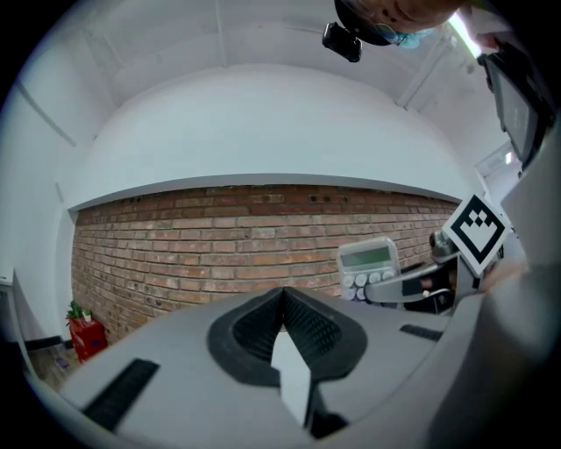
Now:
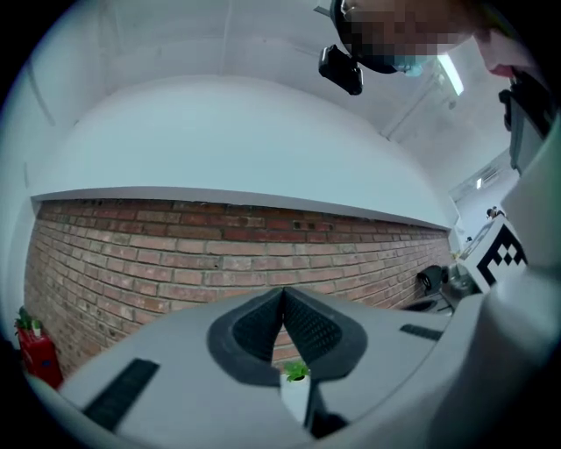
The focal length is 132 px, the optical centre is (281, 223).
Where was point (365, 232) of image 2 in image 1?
[381, 204]
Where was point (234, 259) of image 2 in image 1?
[260, 229]
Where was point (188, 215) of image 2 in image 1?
[219, 198]
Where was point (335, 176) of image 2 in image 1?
[346, 151]
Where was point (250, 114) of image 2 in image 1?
[260, 102]
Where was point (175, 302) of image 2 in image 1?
[215, 268]
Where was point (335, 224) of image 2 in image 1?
[349, 196]
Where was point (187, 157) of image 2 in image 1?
[212, 150]
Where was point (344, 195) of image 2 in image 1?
[355, 169]
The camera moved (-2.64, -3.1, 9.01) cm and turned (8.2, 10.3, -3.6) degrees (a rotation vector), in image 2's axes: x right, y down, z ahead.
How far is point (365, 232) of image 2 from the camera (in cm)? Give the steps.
Match in image 1: (381, 204)
Lens distortion: too large to triangulate
Depth by eye ≈ 71.9 cm
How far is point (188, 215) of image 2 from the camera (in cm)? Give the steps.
Match in image 1: (219, 198)
Lens distortion: too large to triangulate
Depth by eye ≈ 48.1 cm
